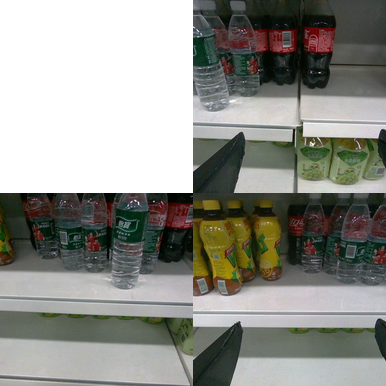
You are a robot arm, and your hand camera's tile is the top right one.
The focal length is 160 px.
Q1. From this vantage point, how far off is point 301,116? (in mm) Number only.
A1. 340

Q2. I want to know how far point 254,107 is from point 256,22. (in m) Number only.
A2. 0.217

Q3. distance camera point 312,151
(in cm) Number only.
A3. 42.5

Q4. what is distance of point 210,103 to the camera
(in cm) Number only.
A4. 36.8

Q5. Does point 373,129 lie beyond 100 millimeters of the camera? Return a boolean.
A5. true

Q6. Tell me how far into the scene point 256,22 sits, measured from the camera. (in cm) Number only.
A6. 41.3

